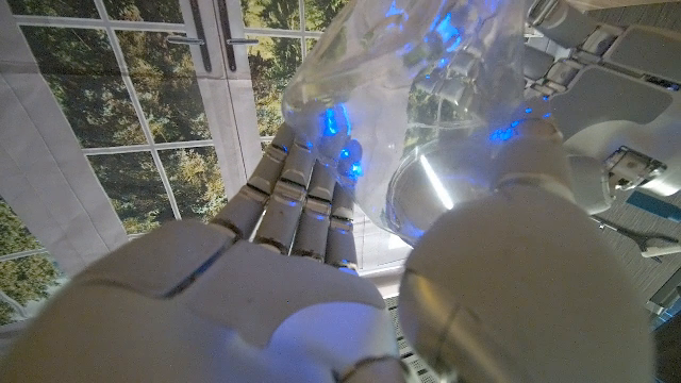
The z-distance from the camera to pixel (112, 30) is 0.402 metres.
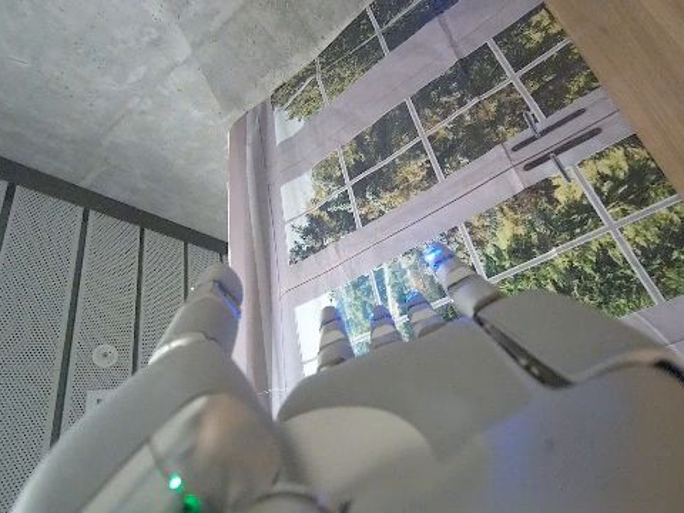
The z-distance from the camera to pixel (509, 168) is 0.547 metres.
